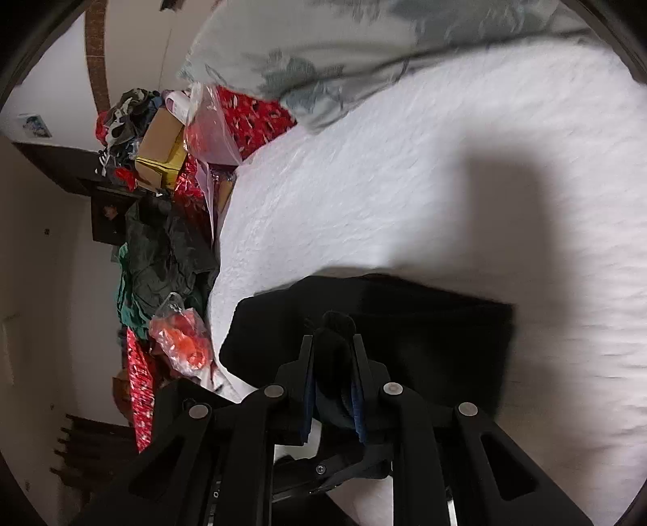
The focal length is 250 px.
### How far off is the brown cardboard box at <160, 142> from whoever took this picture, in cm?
approx. 68.2 cm

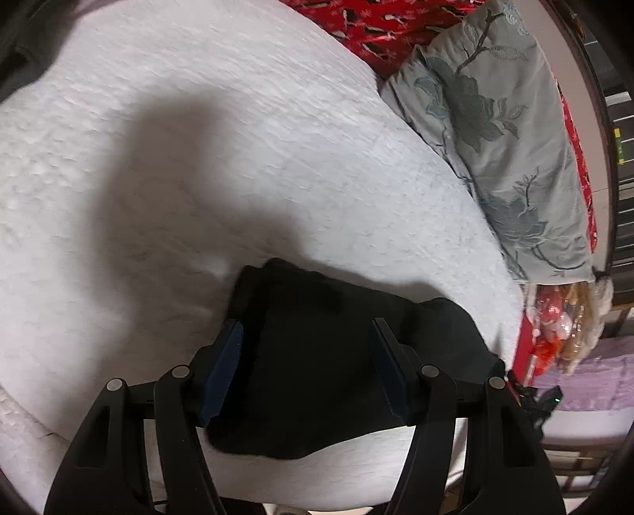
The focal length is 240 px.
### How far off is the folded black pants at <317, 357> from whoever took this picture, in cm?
approx. 15.4 cm

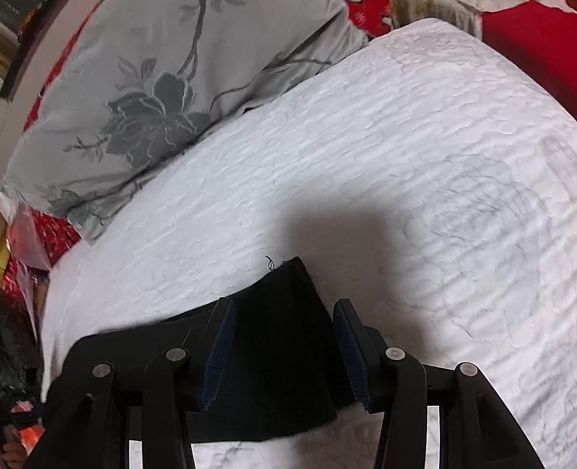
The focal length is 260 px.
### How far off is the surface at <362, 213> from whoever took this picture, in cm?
approx. 16.9 cm

